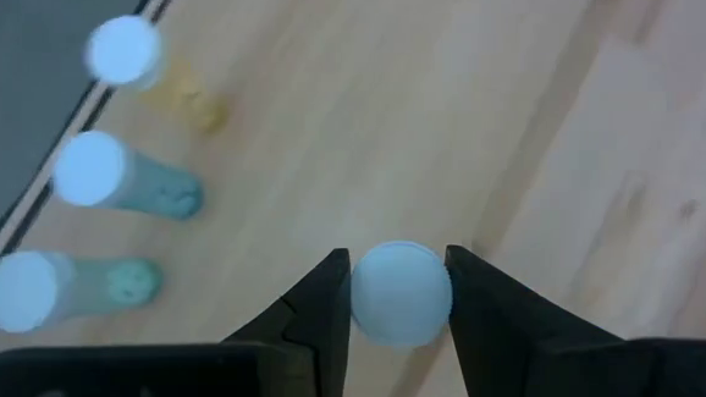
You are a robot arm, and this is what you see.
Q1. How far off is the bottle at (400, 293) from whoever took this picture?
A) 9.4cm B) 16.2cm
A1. A) 9.4cm

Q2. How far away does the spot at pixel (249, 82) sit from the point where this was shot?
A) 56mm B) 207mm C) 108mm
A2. B) 207mm

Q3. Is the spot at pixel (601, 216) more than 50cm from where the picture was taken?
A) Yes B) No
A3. B) No

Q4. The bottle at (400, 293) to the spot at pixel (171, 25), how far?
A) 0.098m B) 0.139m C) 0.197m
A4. C) 0.197m

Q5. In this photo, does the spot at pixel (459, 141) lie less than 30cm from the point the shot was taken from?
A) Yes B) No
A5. A) Yes

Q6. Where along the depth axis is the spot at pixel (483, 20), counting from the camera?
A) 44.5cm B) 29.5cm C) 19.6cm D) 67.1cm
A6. C) 19.6cm

